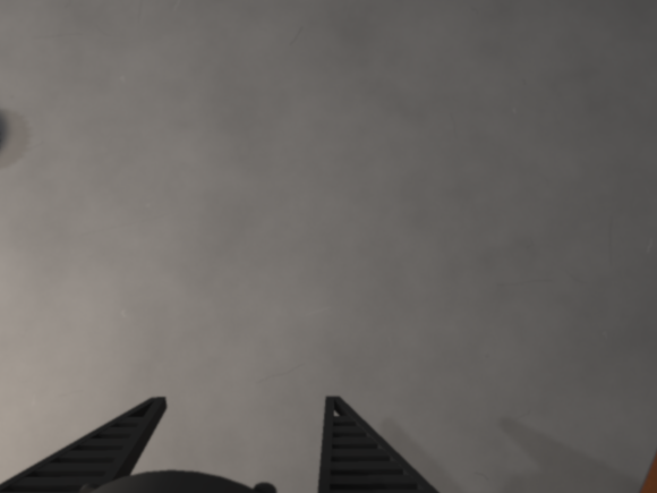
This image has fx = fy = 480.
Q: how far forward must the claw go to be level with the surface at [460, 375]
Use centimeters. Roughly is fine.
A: roughly 10 cm
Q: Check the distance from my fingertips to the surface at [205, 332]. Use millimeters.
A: roughly 125 mm
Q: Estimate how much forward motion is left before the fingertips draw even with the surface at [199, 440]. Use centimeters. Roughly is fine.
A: roughly 8 cm
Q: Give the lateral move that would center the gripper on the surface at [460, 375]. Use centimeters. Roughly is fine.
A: right by 10 cm
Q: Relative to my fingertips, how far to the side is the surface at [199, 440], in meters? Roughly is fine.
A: left by 0.05 m
